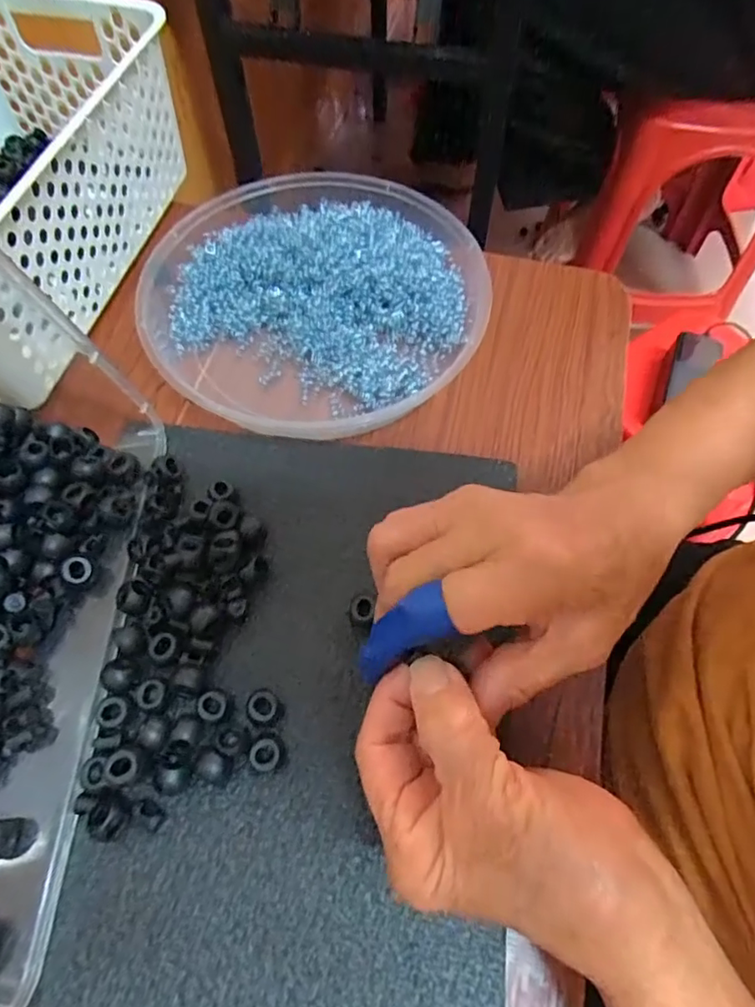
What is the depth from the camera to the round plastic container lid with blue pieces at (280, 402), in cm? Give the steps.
Edge pixels: (134, 301), (493, 301)
Physical size across the view ≈ 25.1 cm
Apparent size = 493 − 134 = 359 px
Focal length ≈ 550 px
Depth = focal length × physical size / apparent size = 550 × 25.1 / 359 = 38.5 cm
